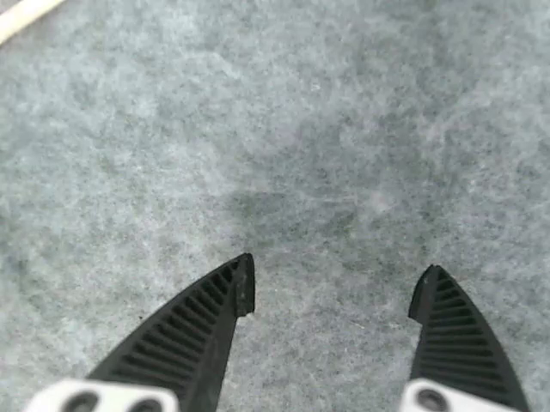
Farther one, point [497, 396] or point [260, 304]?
point [260, 304]
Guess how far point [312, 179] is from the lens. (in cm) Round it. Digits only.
12
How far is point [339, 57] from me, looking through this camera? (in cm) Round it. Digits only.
12
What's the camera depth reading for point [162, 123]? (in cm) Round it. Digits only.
12
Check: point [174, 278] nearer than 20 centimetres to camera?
Yes.
